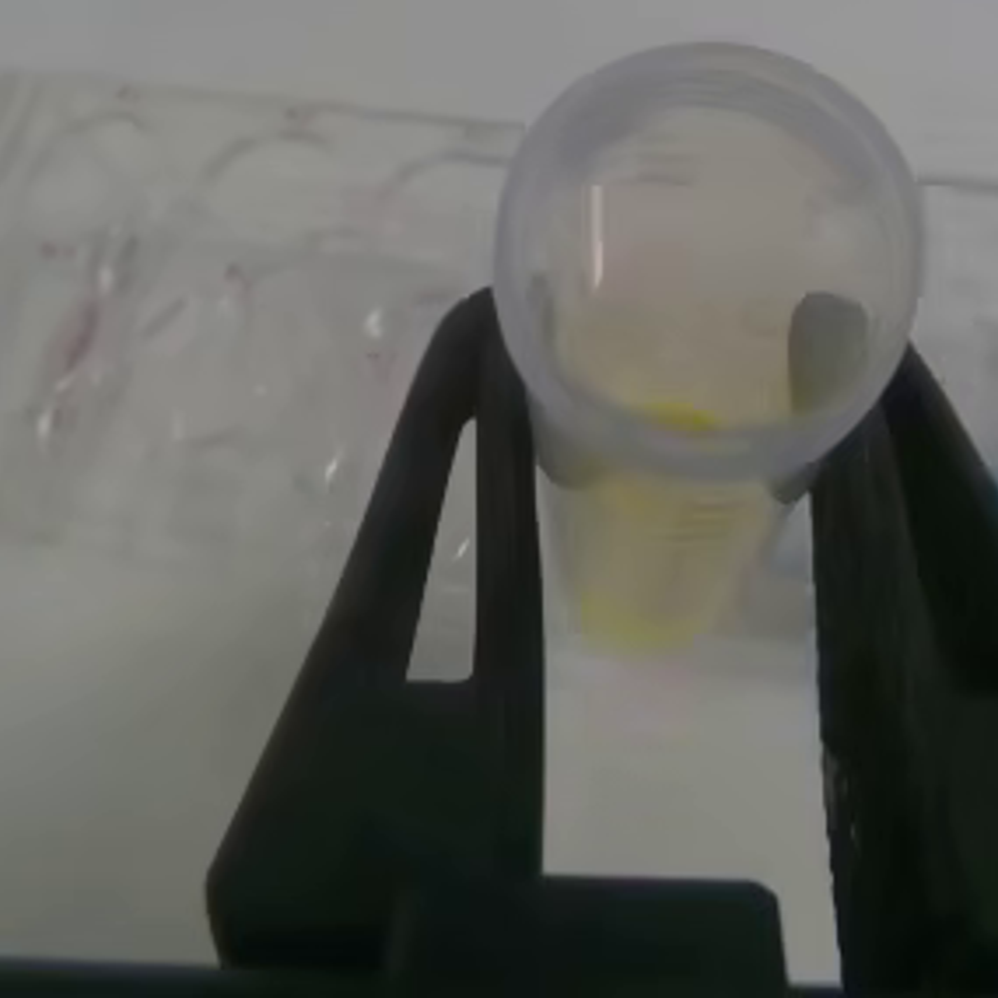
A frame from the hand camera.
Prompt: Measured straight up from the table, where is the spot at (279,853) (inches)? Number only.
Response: 6.7

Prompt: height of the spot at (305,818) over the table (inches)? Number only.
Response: 6.7

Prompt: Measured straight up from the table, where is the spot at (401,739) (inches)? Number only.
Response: 6.5

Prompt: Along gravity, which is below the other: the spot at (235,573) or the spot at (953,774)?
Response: spot at (235,573)

